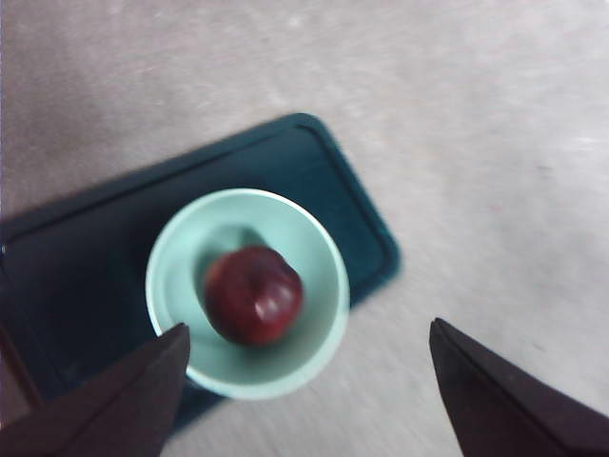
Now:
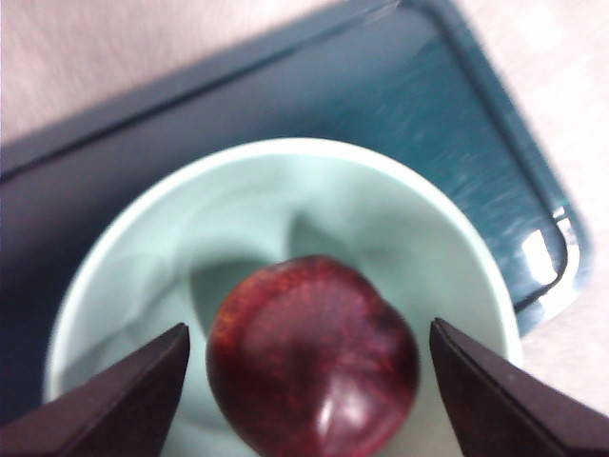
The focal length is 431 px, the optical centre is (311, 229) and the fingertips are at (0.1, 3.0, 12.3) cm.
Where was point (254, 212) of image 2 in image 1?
[224, 226]
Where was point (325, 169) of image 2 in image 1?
[258, 204]
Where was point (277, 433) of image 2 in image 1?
[239, 315]
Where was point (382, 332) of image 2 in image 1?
[287, 273]
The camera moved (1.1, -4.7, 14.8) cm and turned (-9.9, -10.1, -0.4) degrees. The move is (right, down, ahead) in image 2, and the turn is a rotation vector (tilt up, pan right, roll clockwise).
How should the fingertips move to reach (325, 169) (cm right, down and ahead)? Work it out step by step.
In image 1: (258, 204)
Lens distortion: small
With the camera's turn undone = (258, 204) rotated by (9.9, 10.1, 0.4) degrees = (335, 128)
Shift in y = 128 - 169 = -41 px
Pixels from centre = 128 - 229 = -101 px
Depth = (focal length * move down - pixels from centre * move ahead) / shift = (431 * (-4.7) - (-101) * 14.8) / (-41) = (-2025.7 - (-1494.8)) / (-41) = -530.9 / (-41) = 12.9 cm
Right of the camera = (x - centre x) * depth / focal length = (325 - 311) * 12.9 / 431 = 0.4 cm
Down from the camera = (y - centre y) * depth / focal length = (169 - 229) * 12.9 / 431 = -1.8 cm
From the fingertips = (right, down, depth) - fingertips = (0.4, -1.8, 12.9) - (0.1, 3.0, 12.3) = (0.3, -4.8, 0.6) cm
Between the fingers? no
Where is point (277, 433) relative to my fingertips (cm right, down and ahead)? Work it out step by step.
In image 1: (239, 315)
Lens distortion: small
With the camera's turn undone = (239, 315) rotated by (9.9, 10.1, 0.4) degrees = (316, 238)
Shift in y = 238 - 433 = -195 px
Pixels from centre = 238 - 229 = 9 px
Depth = (focal length * move down - pixels from centre * move ahead) / shift = (431 * (-4.7) - 9 * 14.8) / (-195) = (-2025.7 - 133.2) / (-195) = -2158.9 / (-195) = 11.1 cm
Right of the camera = (x - centre x) * depth / focal length = (277 - 311) * 11.1 / 431 = -0.9 cm
Down from the camera = (y - centre y) * depth / focal length = (433 - 229) * 11.1 / 431 = 5.3 cm
From the fingertips = (right, down, depth) - fingertips = (-0.9, 5.3, 11.1) - (0.1, 3.0, 12.3) = (-1.0, 2.3, -1.2) cm
Between the fingers? maybe
